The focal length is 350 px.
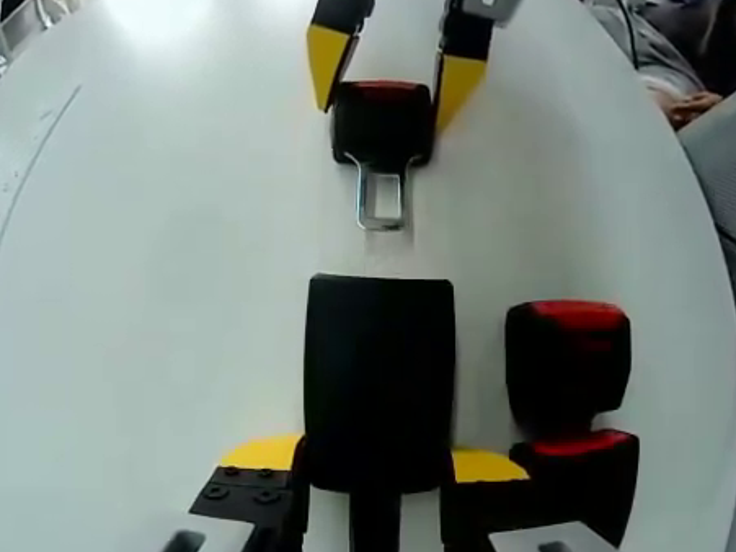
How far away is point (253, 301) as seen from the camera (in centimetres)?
14.0

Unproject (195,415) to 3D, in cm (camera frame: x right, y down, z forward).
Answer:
(-7.2, 5.8, 12.2)

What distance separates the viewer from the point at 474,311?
14.0 centimetres

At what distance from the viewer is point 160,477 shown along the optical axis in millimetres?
111

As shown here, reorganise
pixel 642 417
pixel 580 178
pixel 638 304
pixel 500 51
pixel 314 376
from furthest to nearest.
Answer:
pixel 500 51
pixel 580 178
pixel 638 304
pixel 642 417
pixel 314 376

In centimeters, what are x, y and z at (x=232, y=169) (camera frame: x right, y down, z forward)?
(-7.0, -5.5, 16.4)

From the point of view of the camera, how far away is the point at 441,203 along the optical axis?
0.516 ft

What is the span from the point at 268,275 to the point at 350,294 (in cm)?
4.9

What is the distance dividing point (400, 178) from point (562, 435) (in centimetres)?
13.1

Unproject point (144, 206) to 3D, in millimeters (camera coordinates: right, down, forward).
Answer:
(-121, -38, 156)

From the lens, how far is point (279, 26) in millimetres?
216

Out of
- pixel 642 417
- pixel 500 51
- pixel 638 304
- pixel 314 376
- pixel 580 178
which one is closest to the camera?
pixel 314 376

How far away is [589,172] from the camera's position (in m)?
0.169

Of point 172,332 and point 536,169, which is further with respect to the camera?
point 536,169

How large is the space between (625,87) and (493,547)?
339 mm

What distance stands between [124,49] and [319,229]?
0.311m

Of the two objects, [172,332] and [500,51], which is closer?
[172,332]

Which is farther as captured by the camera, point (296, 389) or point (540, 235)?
point (540, 235)

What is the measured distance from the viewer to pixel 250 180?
16.1cm

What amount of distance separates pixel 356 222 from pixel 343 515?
4.87 inches

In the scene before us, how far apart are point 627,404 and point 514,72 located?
219mm

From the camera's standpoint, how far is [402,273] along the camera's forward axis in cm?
14.5

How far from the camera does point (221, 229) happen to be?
0.151 meters
